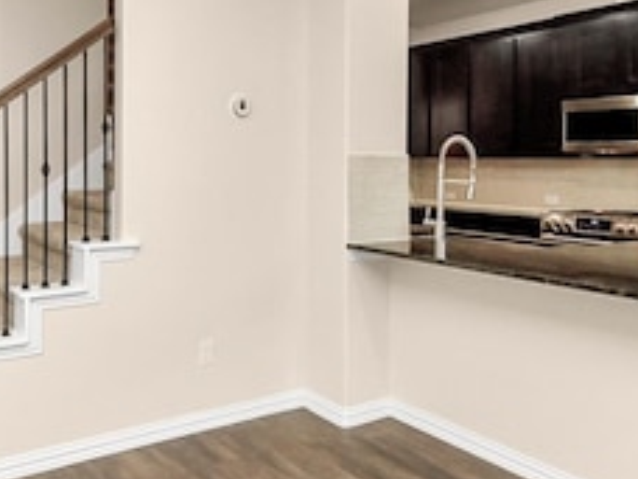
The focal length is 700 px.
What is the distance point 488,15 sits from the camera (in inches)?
264

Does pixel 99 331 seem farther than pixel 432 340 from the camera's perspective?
No

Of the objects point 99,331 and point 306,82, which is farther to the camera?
point 306,82

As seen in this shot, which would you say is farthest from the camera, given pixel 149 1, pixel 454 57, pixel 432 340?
pixel 454 57

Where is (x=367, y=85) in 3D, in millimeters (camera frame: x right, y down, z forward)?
(216, -795, 3528)

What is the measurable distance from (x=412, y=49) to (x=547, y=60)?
1485 millimetres

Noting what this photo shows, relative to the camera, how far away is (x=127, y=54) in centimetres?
302

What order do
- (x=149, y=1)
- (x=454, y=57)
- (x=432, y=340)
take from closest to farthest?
(x=149, y=1) < (x=432, y=340) < (x=454, y=57)

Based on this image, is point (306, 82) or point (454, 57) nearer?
point (306, 82)

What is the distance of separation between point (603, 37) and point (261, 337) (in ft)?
11.6

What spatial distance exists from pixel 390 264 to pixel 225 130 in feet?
3.63

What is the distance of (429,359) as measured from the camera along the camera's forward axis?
12.0 ft

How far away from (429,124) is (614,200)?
1.69m

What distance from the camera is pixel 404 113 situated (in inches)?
147

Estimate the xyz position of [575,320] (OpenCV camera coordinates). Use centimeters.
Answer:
(98, 29, 306)

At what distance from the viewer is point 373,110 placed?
141 inches

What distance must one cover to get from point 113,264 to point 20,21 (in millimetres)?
1910

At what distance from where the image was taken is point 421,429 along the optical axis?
367cm

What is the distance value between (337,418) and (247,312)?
67cm

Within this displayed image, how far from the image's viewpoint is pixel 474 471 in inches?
129

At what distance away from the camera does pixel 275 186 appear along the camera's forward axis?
365 cm

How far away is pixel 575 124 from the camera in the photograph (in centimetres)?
562

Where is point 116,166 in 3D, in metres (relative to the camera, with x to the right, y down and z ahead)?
(-0.95, -0.34, 3.08)
